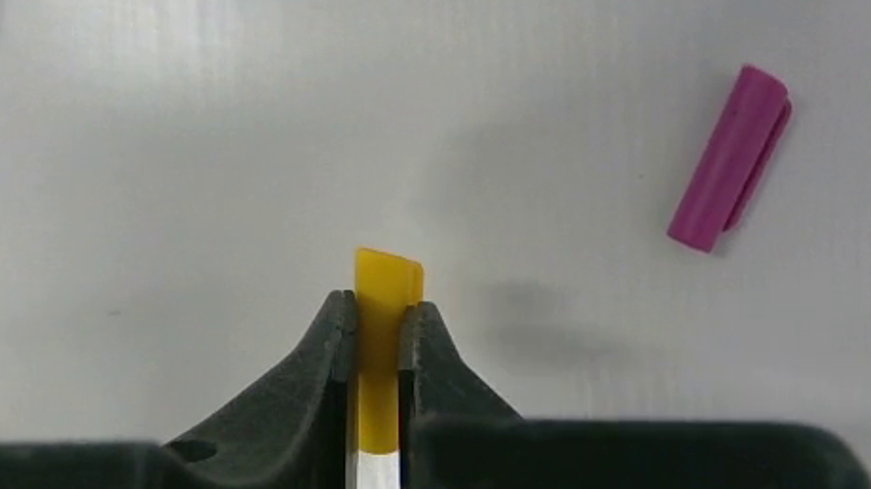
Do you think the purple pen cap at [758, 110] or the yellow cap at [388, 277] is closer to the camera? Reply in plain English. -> When the purple pen cap at [758, 110] and the yellow cap at [388, 277] are compared by distance to the camera, the closer is the yellow cap.
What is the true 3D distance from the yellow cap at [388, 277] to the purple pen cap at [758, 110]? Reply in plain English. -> distance from the yellow cap at [388, 277] to the purple pen cap at [758, 110] is roughly 0.091 metres
